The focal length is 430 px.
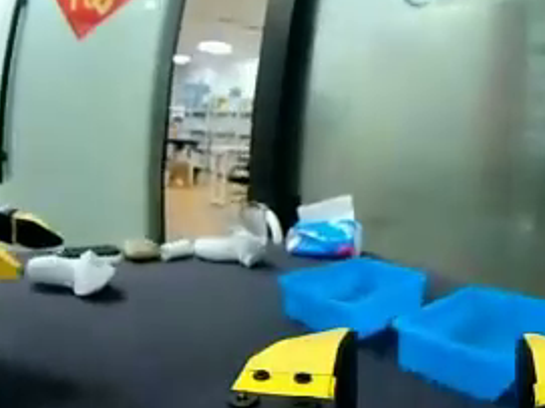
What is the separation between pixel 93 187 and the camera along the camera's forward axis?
1.71 metres

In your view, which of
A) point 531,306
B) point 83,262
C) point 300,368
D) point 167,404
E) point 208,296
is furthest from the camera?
point 208,296

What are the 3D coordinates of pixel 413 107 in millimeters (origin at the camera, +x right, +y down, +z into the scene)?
(250, -173, 718)

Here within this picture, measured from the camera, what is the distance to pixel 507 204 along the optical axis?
0.58 m

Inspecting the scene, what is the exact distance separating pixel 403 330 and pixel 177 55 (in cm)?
169.4

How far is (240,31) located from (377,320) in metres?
1.22

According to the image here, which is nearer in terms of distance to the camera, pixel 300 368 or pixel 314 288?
pixel 300 368

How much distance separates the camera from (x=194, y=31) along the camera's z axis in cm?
170.0

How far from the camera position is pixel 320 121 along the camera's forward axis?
93.6 cm

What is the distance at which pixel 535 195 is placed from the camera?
0.54 metres

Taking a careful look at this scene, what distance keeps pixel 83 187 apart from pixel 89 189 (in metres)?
0.03

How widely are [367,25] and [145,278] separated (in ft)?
2.08

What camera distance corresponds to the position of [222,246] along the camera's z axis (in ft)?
2.46

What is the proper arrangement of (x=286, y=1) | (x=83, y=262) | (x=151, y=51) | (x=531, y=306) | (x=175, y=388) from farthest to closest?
(x=151, y=51), (x=286, y=1), (x=83, y=262), (x=531, y=306), (x=175, y=388)

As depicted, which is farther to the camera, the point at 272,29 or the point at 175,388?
the point at 272,29

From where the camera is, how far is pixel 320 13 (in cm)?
92.4

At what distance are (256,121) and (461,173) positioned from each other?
55.8 cm

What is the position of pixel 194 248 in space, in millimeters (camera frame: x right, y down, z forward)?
(-145, 80, 761)

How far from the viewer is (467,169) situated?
63.5 cm

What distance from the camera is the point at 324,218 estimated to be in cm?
80.3

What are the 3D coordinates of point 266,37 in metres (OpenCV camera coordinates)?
(-0.032, -0.406, 1.013)

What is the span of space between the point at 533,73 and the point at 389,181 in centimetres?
34.1

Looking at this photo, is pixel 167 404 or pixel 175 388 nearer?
pixel 167 404
